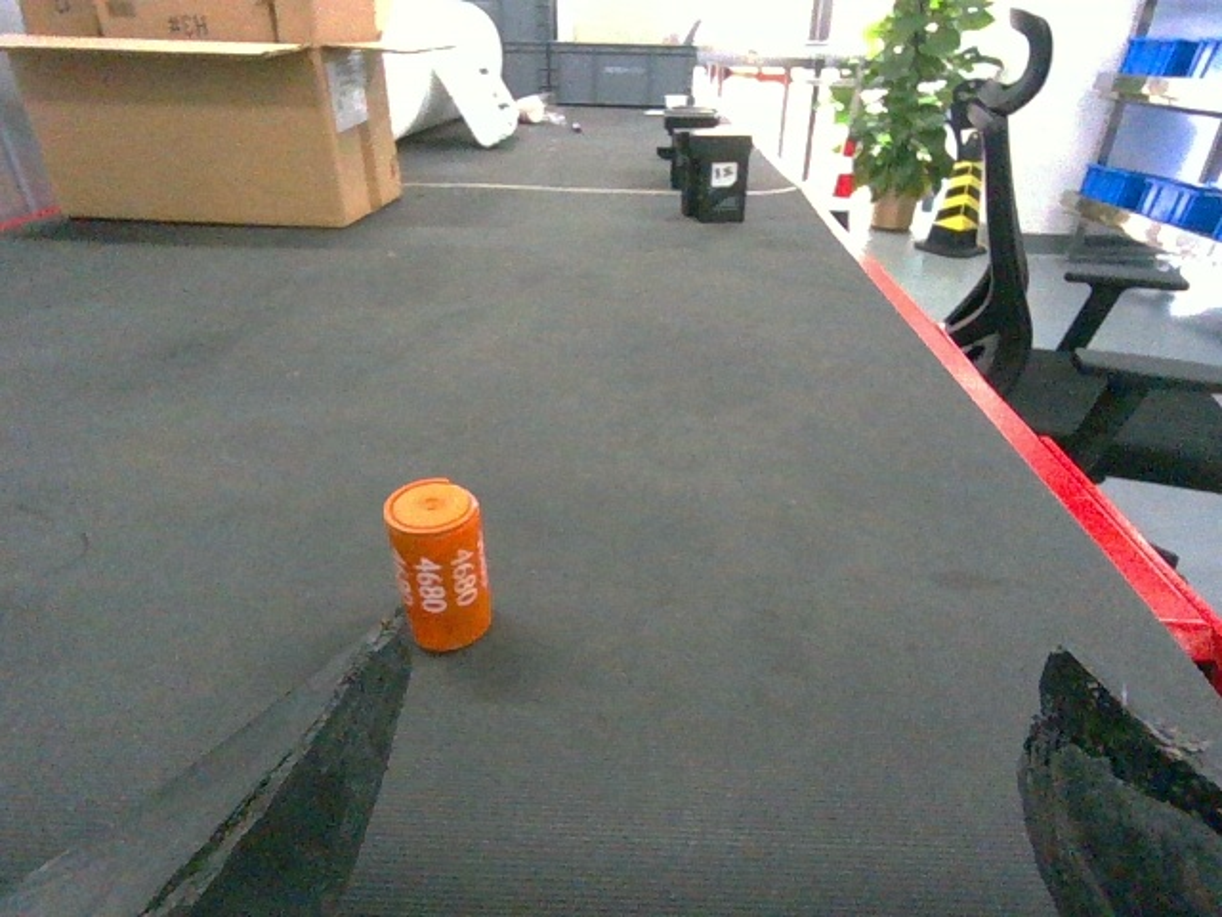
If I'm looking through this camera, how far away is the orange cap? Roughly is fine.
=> 0.37 m.
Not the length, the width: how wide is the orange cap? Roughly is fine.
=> 0.04 m.
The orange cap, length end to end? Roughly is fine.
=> 0.09 m.
